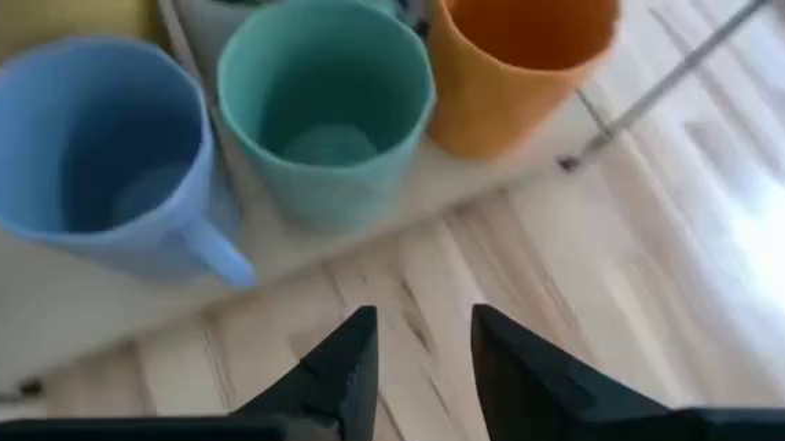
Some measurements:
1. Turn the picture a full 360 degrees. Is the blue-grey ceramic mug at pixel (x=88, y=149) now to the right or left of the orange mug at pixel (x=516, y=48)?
left
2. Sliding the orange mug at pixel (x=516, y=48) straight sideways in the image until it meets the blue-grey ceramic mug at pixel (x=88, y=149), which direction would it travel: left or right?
left
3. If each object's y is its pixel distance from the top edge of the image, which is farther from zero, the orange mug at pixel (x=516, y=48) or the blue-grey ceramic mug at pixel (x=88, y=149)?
the blue-grey ceramic mug
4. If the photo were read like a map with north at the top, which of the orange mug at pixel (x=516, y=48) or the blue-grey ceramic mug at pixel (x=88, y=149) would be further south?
the blue-grey ceramic mug
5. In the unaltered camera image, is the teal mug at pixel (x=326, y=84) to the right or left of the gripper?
left
